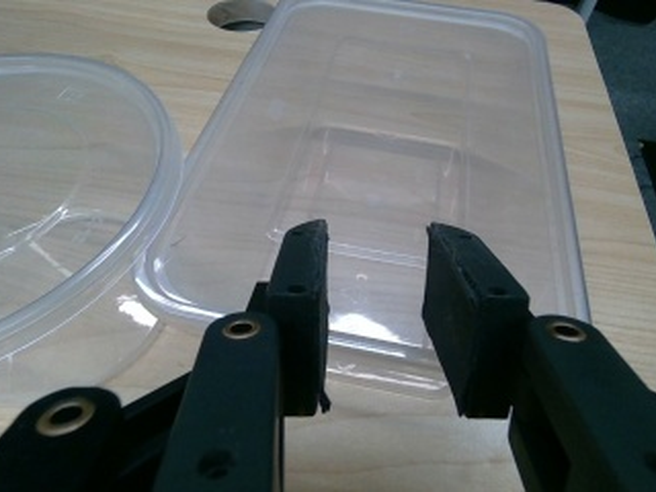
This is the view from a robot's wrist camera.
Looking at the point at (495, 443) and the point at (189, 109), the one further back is the point at (189, 109).
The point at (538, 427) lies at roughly 7.1 cm from the camera.
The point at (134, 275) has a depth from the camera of 18.3 cm.
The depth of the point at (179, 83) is 26.7 cm.
